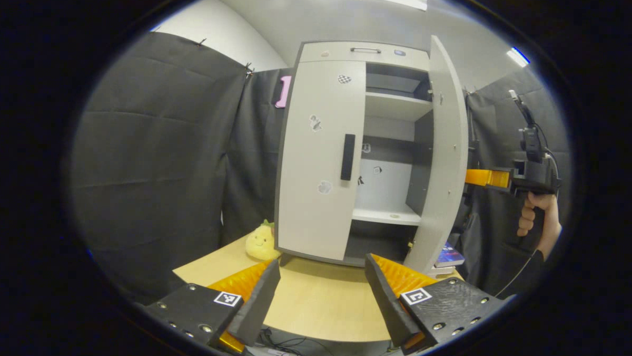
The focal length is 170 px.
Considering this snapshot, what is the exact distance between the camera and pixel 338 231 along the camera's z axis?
1.832 feet

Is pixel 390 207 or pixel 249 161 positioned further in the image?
pixel 249 161

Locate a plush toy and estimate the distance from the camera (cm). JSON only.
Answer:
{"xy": [262, 242], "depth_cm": 67.8}

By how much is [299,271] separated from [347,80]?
0.90 m

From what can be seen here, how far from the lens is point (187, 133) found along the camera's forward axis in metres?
0.80

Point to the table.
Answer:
[321, 305]

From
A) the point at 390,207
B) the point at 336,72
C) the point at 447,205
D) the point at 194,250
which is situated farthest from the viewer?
the point at 194,250

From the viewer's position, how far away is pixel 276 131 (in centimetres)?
113.4

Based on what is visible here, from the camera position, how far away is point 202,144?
0.92 meters

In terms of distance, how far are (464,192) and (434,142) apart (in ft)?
2.21

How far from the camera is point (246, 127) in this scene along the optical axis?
3.784 ft

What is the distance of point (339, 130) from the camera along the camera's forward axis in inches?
20.62

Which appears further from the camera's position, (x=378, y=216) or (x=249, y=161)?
(x=249, y=161)

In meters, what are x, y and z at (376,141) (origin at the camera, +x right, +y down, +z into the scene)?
(0.294, -0.199, 0.758)

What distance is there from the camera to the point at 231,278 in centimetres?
9.7

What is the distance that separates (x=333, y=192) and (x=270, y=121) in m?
0.89

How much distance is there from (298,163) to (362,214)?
300 millimetres

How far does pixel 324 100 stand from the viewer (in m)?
0.53

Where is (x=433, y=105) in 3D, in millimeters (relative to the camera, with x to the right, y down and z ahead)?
(406, -286, 426)
